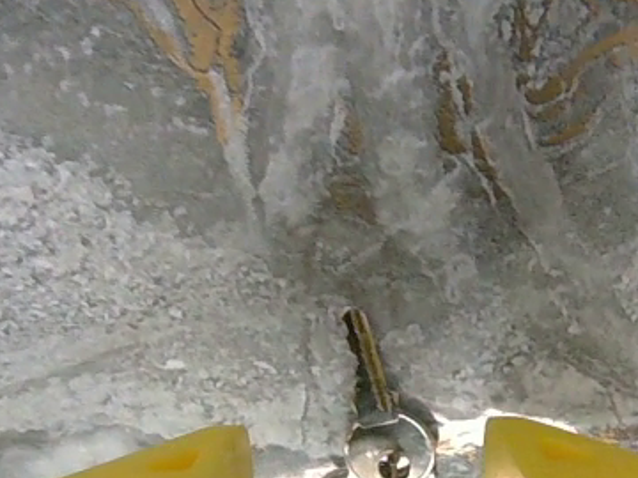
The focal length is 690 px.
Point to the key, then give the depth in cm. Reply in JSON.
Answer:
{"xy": [387, 448], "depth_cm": 10.9}

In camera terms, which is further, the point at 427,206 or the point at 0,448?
the point at 0,448

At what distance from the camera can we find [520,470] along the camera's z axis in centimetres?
7.6

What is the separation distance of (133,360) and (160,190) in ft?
0.10

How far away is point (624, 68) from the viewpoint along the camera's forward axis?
8.3cm

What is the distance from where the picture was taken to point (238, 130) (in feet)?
0.32

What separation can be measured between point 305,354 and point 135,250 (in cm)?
3.1

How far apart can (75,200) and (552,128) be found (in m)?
0.07

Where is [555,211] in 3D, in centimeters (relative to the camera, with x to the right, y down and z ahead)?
(3.2, -0.4, 9.1)

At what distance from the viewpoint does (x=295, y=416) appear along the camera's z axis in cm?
11.2

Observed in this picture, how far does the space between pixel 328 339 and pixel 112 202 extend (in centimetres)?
3.9

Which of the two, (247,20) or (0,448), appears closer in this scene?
(247,20)

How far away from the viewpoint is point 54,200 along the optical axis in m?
0.11

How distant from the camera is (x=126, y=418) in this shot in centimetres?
12.0

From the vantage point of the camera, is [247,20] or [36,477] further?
[36,477]

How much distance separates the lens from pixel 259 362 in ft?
0.36

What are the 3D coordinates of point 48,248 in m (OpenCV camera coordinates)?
(-0.043, 0.001, 0.113)

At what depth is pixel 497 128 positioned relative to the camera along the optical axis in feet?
0.29
